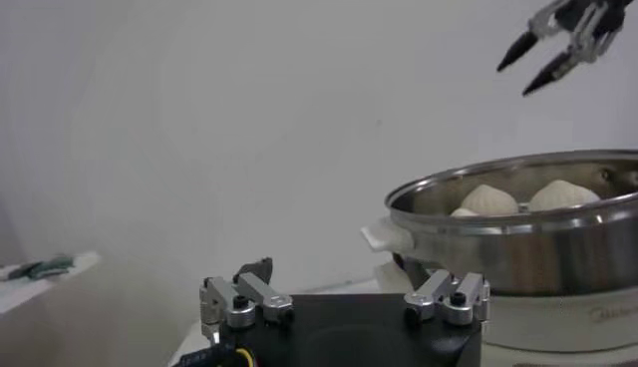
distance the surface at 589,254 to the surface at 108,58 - 79.6 cm
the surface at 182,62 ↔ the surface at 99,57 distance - 16.3 cm
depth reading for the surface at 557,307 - 26.6 cm
